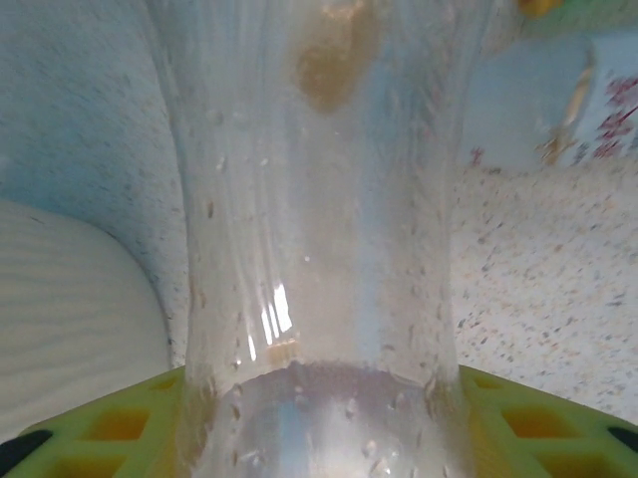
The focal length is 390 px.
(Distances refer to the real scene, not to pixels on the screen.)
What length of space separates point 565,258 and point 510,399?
19.2 centimetres

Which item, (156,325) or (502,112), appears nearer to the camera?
(502,112)

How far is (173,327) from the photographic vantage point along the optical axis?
0.880 ft

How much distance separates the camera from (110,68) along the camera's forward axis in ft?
0.981

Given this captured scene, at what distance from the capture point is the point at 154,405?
7.1cm

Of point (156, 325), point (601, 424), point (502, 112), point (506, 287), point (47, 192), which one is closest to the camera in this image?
point (601, 424)

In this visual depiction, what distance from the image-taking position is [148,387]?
79mm

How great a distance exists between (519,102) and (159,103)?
0.791 ft

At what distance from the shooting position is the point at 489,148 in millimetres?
198

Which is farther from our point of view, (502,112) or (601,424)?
(502,112)

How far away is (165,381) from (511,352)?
211 millimetres

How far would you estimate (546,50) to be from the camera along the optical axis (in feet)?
0.599

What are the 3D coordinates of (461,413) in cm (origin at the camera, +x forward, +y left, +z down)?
(8.1, -2.9, 3.6)

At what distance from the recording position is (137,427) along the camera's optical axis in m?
0.070

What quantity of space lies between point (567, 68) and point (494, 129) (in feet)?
0.128

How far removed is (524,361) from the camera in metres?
0.228

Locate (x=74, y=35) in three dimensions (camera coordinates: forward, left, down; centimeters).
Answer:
(30.8, 19.6, -16.6)
